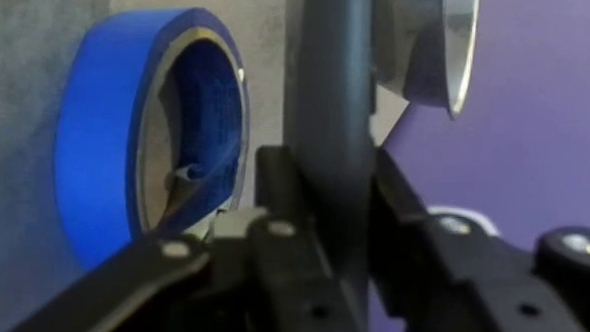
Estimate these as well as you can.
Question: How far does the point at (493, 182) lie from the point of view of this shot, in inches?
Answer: About 29.2 inches

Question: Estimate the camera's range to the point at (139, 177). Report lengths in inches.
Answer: About 8.2 inches

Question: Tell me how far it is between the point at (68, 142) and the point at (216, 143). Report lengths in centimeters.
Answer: About 8.6 centimeters

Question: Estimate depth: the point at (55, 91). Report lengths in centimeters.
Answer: About 20.5 centimeters

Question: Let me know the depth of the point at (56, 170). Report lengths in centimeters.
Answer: About 20.8 centimeters

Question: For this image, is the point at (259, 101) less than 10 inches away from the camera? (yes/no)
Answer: No

